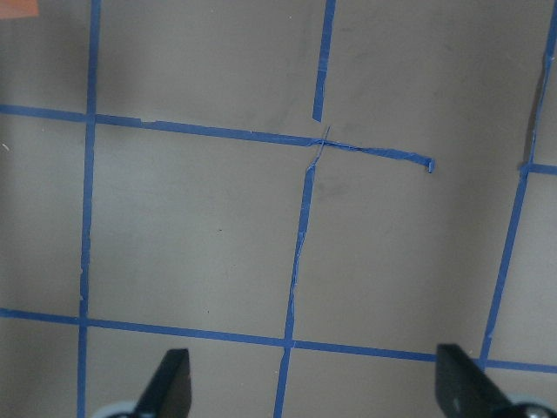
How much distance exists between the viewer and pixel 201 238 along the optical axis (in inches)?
18.34

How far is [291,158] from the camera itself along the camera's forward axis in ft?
1.473

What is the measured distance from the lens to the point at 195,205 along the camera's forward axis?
45.9 centimetres

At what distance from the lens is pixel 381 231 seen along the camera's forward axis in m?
0.464

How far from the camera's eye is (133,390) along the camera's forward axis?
1.647ft

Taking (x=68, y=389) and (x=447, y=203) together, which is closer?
(x=447, y=203)

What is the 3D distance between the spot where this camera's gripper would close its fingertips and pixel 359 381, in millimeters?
382

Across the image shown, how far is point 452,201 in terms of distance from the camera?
1.500 feet

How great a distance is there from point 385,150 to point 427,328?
221 mm

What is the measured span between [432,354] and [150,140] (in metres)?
0.419

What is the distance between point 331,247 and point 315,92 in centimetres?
17.5

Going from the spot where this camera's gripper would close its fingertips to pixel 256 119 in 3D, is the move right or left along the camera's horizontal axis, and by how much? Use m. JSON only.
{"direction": "left", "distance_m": 0.041}

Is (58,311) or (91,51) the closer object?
(91,51)

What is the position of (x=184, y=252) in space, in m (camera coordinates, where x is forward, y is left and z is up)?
(0.469, 0.115, -0.053)

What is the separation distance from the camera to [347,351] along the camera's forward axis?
0.490m

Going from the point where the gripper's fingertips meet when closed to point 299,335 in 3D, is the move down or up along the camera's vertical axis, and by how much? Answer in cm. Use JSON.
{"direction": "down", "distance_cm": 9.7}

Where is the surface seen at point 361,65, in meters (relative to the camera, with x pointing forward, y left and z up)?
(0.431, -0.083, 0.151)

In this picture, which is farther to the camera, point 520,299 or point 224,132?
point 520,299

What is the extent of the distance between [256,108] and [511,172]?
29.4 centimetres

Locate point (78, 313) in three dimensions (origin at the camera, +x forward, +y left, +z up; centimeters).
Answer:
(48.4, 24.7, -13.0)

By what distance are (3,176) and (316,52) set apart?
0.377 m

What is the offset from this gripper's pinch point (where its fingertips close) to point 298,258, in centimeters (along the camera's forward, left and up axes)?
(31.0, -0.6, -0.1)

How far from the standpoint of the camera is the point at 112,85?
43.4cm

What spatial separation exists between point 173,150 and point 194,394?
0.995ft

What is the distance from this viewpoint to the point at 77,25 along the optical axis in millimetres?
422
